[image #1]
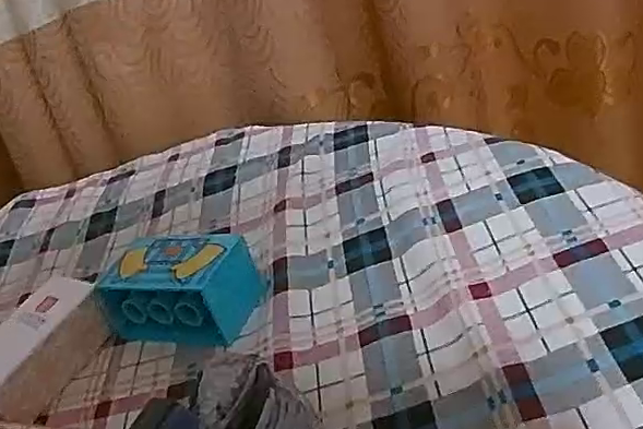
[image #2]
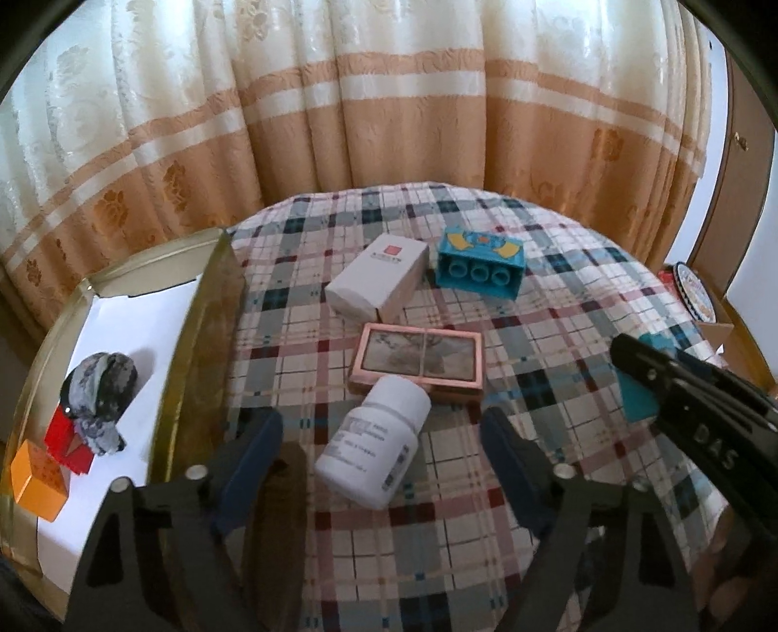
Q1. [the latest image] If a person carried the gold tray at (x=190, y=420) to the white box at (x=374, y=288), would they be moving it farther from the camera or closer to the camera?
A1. farther

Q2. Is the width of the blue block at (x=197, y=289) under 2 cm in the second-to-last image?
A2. No.

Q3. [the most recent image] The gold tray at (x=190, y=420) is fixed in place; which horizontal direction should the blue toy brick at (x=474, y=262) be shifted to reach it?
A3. left

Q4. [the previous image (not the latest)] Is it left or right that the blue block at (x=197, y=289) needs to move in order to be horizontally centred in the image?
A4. right

